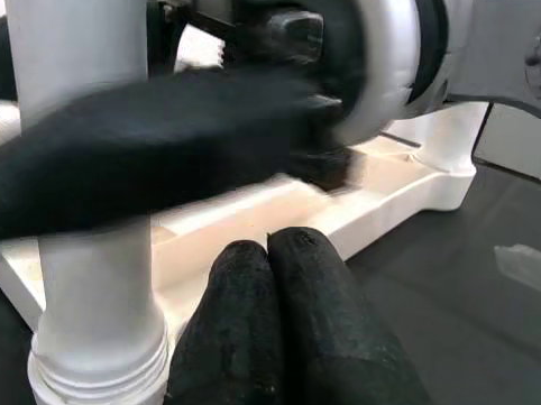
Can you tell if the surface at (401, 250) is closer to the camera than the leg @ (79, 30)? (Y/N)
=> N
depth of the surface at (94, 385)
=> 15.0 centimetres
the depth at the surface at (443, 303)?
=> 28.9 centimetres
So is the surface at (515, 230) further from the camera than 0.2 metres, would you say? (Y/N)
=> Y
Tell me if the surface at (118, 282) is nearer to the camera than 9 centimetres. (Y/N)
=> N
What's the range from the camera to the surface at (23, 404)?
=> 18.4 centimetres
